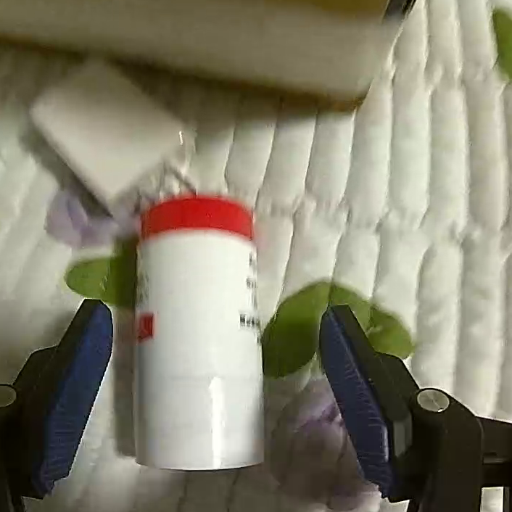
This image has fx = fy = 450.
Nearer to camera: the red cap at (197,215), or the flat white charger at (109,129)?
The red cap.
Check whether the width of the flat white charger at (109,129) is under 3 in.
Yep.
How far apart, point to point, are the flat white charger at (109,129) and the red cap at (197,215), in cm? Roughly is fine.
Approximately 5 cm.
